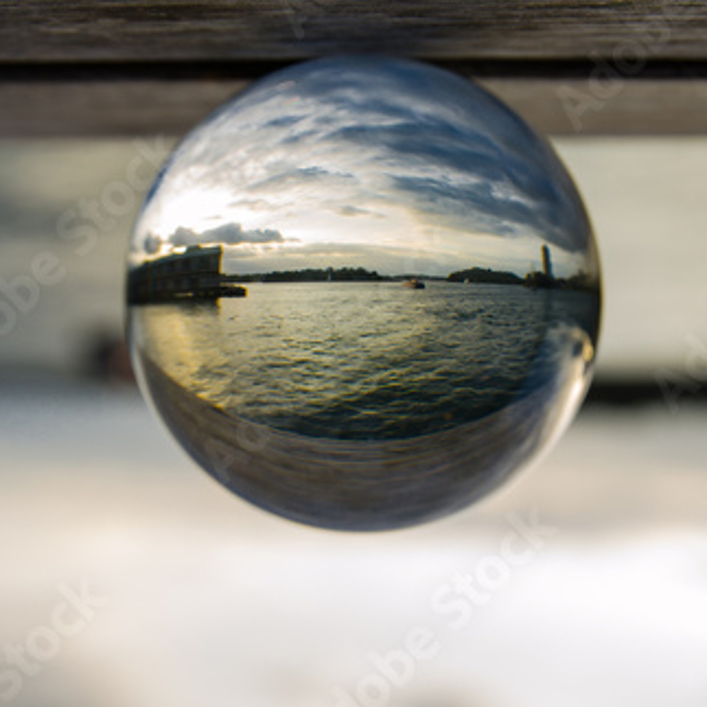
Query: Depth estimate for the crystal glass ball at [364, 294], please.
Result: Somewhere near 18.9cm.
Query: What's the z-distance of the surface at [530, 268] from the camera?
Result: It's about 19.8cm away.
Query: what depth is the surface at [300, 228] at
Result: It's about 18.9cm away.
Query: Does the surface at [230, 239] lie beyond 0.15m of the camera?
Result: Yes.
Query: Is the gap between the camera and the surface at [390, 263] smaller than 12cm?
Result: No.
